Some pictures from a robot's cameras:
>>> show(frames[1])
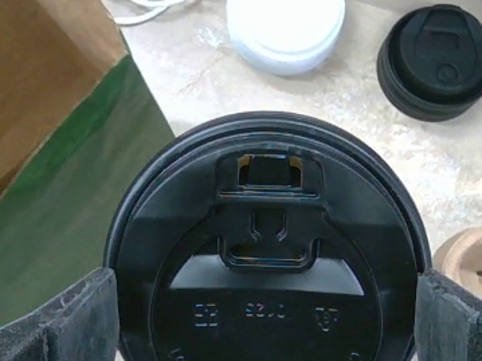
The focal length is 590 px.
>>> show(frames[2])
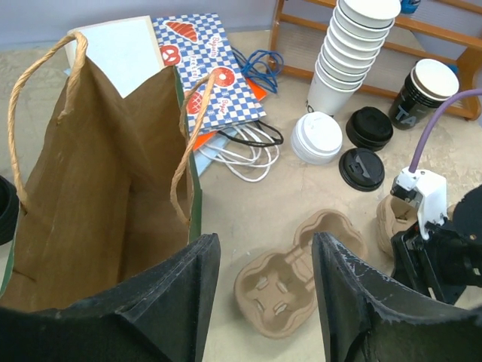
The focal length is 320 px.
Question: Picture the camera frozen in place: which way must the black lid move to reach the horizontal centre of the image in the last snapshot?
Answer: Left.

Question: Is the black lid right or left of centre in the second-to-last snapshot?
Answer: Right.

